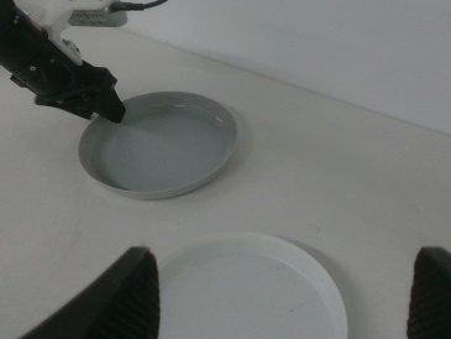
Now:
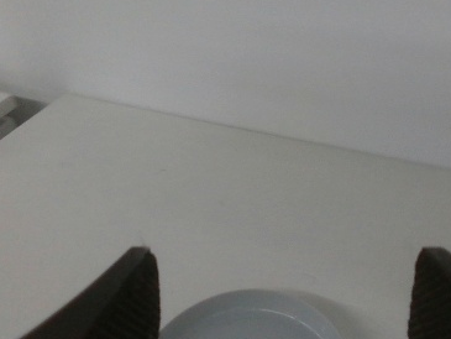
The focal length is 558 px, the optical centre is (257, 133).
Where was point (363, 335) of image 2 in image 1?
[360, 291]
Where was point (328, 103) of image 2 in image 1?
[351, 60]
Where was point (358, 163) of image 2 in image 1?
[374, 125]
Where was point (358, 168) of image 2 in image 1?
[373, 130]
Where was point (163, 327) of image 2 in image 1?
[165, 259]
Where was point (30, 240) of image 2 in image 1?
[39, 160]
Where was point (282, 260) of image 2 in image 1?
[287, 209]
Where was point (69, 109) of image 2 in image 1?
[87, 35]
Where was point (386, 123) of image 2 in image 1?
[407, 87]
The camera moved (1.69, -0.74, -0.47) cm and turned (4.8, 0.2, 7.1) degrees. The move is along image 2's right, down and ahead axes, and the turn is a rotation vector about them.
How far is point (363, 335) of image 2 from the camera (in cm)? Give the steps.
Same point in image 1: (360, 291)
Lens distortion: small
Without the rotation = (360, 291) rotated by (-4.8, -0.2, -7.1) degrees = (383, 328)
Disparity in x = 383 - 363 = 20 px
Pixels from centre = 383 - 257 = 126 px
Depth = (focal length × move right - pixels from centre × move ahead) / disparity = (558 × 1.69 - 126 × (-0.47)) / 20 = (943.02 - (-59.22)) / 20 = 1002.24 / 20 = 50.1 cm
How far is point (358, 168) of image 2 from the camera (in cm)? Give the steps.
Same point in image 1: (373, 130)
Lens distortion: small
Without the rotation = (373, 130) rotated by (-4.8, -0.2, -7.1) degrees = (373, 162)
Disparity in x = 373 - 358 = 15 px
Pixels from centre = 373 - 257 = 116 px
Depth = (focal length × move right - pixels from centre × move ahead) / disparity = (558 × 1.69 - 116 × (-0.47)) / 15 = (943.02 - (-54.52)) / 15 = 997.54 / 15 = 66.5 cm
